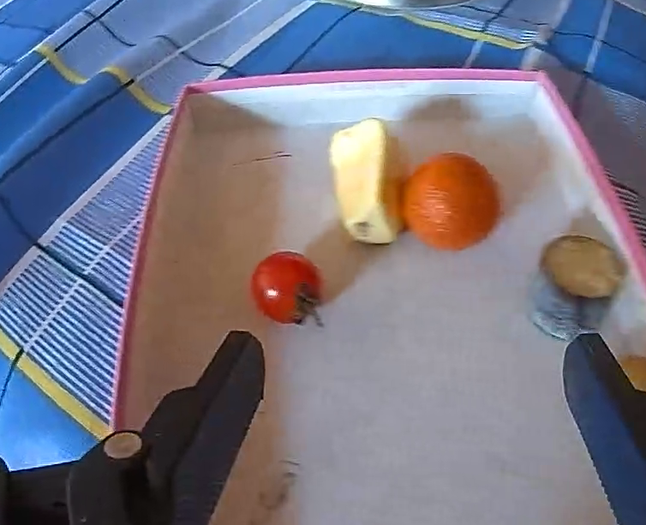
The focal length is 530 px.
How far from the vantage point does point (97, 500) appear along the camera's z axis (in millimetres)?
68

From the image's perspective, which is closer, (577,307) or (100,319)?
(577,307)

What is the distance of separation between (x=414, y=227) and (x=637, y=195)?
115mm

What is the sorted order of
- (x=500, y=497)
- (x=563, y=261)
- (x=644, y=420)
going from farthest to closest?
(x=563, y=261)
(x=500, y=497)
(x=644, y=420)

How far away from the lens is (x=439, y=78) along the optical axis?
25.1 centimetres

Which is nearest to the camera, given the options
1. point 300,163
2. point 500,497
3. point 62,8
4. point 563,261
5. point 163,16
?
point 500,497

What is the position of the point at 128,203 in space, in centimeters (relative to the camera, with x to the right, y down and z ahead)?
(-9.7, -2.6, 24.6)

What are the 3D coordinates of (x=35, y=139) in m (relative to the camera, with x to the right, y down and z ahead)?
(-0.158, -0.060, 0.249)

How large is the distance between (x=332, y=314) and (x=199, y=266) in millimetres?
61

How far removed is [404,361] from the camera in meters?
0.19

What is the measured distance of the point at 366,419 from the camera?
177 mm

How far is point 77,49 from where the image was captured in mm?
321

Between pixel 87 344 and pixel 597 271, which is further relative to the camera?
pixel 87 344

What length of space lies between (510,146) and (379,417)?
156mm

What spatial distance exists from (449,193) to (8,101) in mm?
283

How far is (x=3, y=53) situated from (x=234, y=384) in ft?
1.33

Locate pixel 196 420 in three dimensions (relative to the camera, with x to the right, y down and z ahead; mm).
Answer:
(-23, 28, 88)

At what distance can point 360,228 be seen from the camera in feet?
0.67

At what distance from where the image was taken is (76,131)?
0.26m

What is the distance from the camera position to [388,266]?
213 millimetres

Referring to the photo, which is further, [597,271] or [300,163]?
[300,163]

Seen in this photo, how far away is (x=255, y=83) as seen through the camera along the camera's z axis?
25.0 cm
